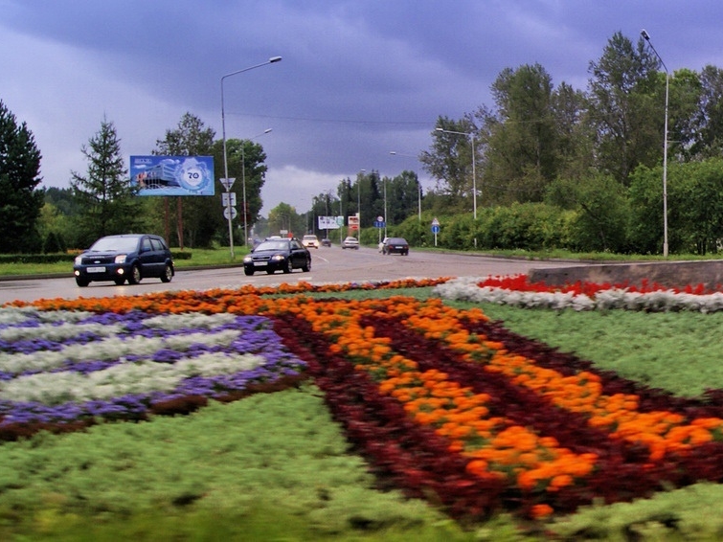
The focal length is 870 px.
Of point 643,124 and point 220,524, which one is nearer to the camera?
point 220,524

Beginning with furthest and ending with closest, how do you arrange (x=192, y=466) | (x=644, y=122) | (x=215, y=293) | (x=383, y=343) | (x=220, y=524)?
(x=644, y=122), (x=215, y=293), (x=383, y=343), (x=192, y=466), (x=220, y=524)

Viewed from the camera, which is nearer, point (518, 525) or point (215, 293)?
point (518, 525)

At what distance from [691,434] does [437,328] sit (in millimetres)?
4402

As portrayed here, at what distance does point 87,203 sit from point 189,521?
61128 millimetres

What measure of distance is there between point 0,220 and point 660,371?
58145 millimetres

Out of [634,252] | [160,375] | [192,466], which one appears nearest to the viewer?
[192,466]

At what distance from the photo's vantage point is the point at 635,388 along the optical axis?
580 cm

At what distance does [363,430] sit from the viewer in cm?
466

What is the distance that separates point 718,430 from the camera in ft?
14.3

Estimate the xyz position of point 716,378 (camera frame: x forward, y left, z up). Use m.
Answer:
(5.88, -2.40, -0.73)

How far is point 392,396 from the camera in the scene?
18.0ft

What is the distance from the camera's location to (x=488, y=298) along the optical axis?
36.7 ft

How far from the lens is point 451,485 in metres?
3.57

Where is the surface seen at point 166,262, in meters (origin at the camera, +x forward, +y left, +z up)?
(26.02, 5.80, 0.24)

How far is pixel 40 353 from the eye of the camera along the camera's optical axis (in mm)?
7489

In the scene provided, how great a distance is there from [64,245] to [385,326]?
5214 centimetres

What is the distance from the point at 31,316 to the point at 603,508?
8.89 meters

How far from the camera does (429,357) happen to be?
278 inches

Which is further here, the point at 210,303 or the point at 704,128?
the point at 704,128

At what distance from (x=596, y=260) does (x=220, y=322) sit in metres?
30.5

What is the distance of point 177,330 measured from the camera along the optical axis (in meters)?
9.36

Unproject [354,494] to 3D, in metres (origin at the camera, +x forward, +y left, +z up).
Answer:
(3.63, 0.03, -0.93)
